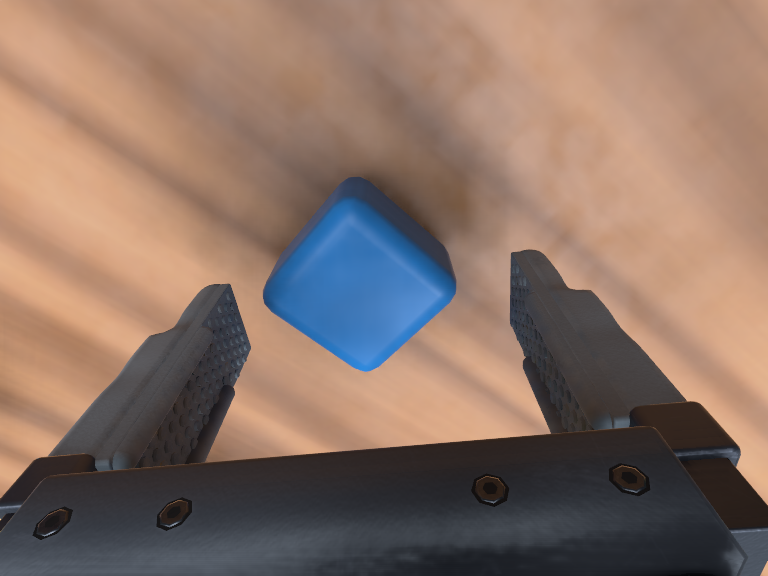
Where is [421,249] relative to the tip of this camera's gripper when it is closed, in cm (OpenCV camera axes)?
(1.7, -1.8, -0.3)

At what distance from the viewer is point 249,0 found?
144 millimetres

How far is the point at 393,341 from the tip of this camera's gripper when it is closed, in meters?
0.018

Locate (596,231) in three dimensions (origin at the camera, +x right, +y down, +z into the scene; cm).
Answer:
(8.8, -2.4, 18.2)

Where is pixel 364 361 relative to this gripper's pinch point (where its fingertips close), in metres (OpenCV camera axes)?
(-0.004, 0.023, 0.011)

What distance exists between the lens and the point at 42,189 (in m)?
0.175

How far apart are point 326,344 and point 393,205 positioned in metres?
0.058

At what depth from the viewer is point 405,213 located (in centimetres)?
16.9

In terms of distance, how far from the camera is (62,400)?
22.9 centimetres

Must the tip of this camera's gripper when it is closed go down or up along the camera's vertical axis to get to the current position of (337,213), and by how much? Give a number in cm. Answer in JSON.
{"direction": "up", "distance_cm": 2.9}

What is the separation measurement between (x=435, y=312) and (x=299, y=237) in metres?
0.057

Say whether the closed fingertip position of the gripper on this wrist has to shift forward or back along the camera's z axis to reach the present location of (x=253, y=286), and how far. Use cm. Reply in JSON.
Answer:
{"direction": "forward", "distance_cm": 4.2}

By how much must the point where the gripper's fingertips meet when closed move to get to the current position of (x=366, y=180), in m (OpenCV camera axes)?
(-0.003, -0.045, 0.010)

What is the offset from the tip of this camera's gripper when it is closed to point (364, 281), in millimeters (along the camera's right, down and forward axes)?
(-3, -7, -5)

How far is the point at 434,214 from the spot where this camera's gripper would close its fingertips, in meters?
0.050

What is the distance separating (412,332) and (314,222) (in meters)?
0.053

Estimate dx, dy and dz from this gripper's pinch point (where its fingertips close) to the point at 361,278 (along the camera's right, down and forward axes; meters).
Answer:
(-0.004, -0.008, -0.005)

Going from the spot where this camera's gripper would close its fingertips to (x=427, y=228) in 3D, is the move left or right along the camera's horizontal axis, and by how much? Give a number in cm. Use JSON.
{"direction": "right", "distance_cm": 2.2}

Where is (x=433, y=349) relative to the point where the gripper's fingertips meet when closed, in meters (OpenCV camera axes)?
(0.028, 0.025, 0.058)

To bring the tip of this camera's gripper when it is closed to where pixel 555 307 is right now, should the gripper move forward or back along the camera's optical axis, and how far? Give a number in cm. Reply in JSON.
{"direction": "back", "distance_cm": 4.2}
